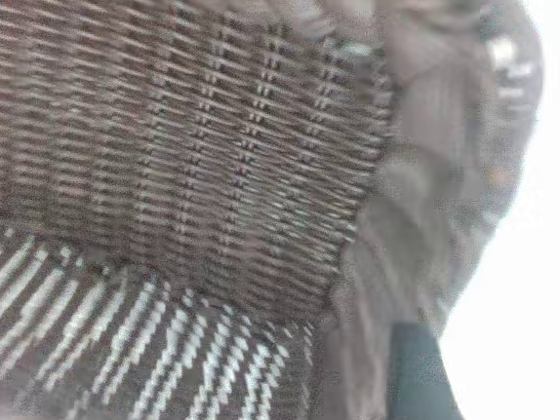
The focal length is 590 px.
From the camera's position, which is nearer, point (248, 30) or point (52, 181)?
point (248, 30)

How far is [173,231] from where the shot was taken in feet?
0.97

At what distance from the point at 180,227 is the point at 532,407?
0.19 meters

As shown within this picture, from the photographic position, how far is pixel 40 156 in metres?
0.30

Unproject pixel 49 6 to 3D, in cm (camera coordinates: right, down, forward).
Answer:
(-10.5, -9.3, 27.5)

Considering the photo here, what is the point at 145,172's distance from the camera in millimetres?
290

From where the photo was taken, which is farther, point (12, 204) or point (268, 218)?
point (12, 204)

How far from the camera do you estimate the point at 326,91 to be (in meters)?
0.26

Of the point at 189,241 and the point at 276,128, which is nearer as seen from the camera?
the point at 276,128

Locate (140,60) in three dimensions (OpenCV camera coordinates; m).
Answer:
(-0.063, -0.068, 0.273)

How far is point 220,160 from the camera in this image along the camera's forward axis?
0.912ft

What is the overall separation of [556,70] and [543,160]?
3.6 cm

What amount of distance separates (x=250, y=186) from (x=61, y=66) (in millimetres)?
105

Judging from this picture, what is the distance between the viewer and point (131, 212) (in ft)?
0.98

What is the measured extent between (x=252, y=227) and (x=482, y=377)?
13.1cm

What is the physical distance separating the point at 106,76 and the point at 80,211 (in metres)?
0.07

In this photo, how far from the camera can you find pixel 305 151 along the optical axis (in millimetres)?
267

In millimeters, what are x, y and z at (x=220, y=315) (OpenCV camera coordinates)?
(-30, 54, 301)

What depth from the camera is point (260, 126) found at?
268 mm

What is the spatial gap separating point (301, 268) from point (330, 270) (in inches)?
0.54

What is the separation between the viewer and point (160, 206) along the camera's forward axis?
0.29m
